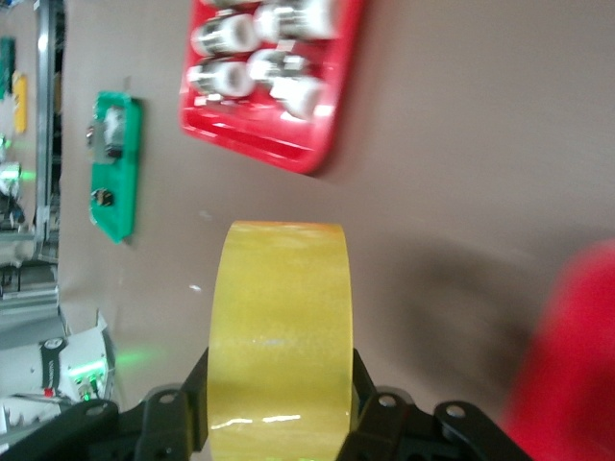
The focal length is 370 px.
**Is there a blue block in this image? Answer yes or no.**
No.

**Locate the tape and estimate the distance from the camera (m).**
column 281, row 336, 0.12 m

